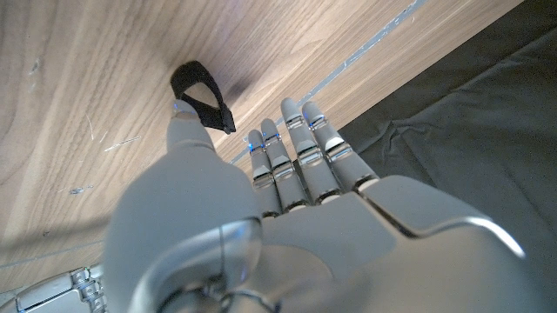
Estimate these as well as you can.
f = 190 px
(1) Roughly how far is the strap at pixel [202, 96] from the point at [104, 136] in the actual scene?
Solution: about 10.3 centimeters
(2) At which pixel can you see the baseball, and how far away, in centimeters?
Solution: not in this picture
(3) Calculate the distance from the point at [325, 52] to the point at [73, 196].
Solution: about 36.8 centimeters
